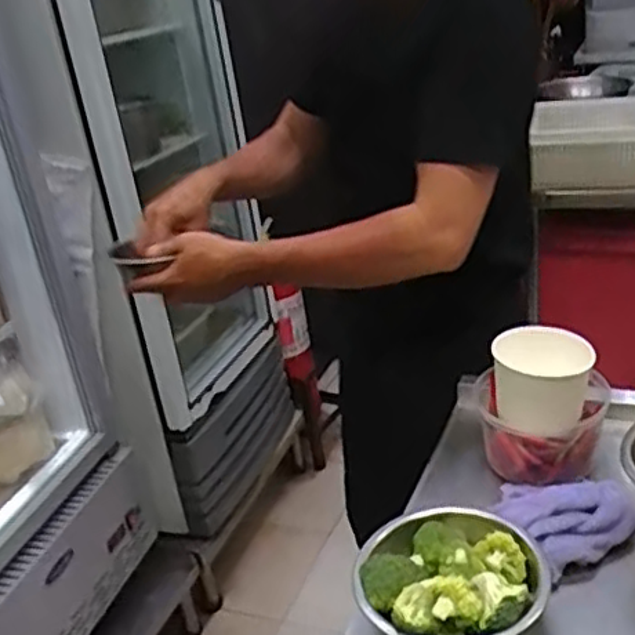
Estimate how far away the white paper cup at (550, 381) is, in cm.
85.5
